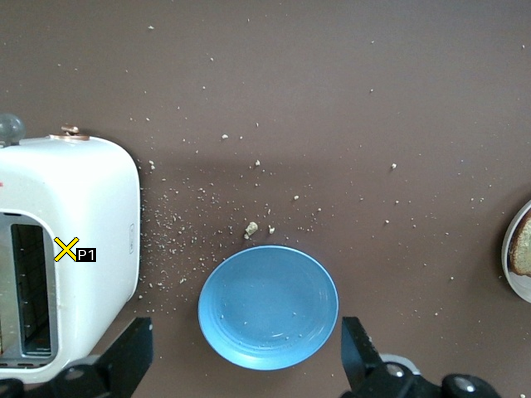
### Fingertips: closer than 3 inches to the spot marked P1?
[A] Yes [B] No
[B] No

